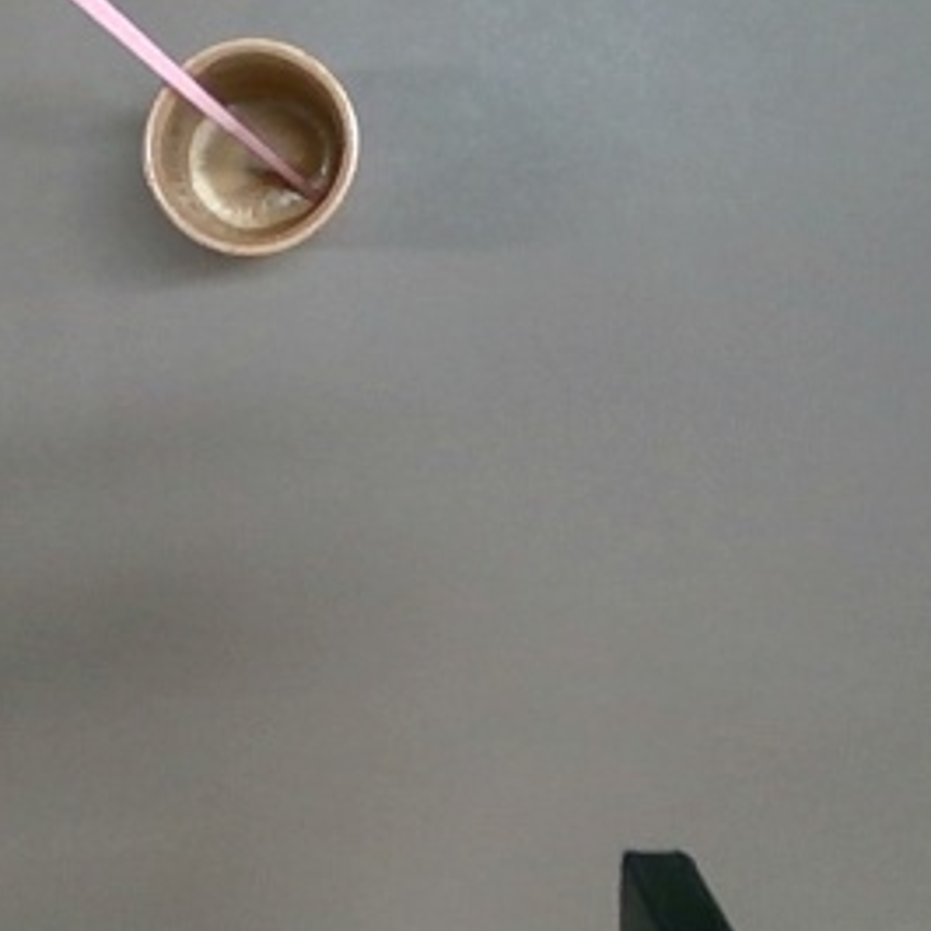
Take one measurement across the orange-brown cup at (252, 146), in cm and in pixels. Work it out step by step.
True span ≈ 8.8 cm
Endpoints: (175, 224), (326, 73)
Apparent span = sqrt((326 - 175)^2 + (224 - 73)^2) = 214 px
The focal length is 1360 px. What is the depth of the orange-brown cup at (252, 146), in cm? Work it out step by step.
Distance = focal length * true span / apparent span = 1360 * 8.8 / 214 = 55.9 cm
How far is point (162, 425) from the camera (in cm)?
64.8
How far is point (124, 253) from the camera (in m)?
0.64
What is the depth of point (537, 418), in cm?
64.0
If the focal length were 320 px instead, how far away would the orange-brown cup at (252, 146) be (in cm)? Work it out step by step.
Distance = focal length * true span / apparent span = 320 * 8.8 / 214 = 13.2 cm
